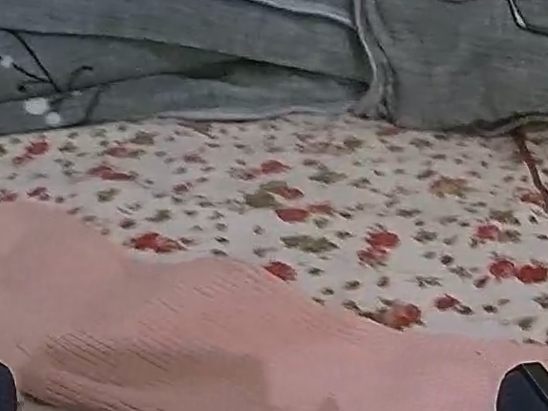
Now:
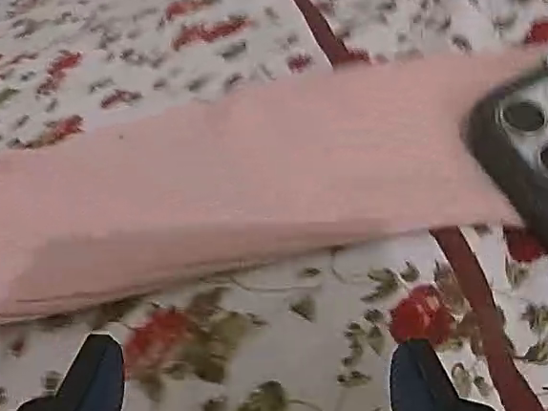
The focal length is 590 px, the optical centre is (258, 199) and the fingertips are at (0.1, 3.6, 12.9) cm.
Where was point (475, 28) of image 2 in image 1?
out of view
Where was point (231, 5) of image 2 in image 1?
[531, 249]
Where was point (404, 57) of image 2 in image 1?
out of view
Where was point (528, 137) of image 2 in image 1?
out of view
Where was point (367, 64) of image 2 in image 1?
out of view
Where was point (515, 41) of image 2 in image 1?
out of view
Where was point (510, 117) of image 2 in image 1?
out of view
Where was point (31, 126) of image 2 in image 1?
[365, 295]
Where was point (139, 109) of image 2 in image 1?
[476, 326]
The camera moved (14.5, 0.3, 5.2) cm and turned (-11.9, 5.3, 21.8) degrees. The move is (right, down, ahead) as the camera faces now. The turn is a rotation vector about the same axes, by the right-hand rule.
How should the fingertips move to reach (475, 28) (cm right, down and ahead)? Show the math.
Match in image 1: out of view, so can't triangulate
Estimated depth ≈ 22.7 cm
Right of the camera ≈ 9.1 cm
Down from the camera ≈ -7.2 cm
From the fingertips = (right, down, depth) - fingertips = (9.1, -7.2, 22.7) - (0.1, 3.6, 12.9) = (9.0, -10.8, 9.8) cm
Between the fingers? no
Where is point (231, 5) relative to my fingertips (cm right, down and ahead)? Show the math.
Match in image 1: (531, 249)
Lens distortion: too large to triangulate
Estimated depth ≈ 30.9 cm
Right of the camera ≈ -1.5 cm
Down from the camera ≈ -10.6 cm
From the fingertips = (right, down, depth) - fingertips = (-1.5, -10.6, 30.9) - (0.1, 3.6, 12.9) = (-1.6, -14.2, 18.0) cm
Between the fingers? no
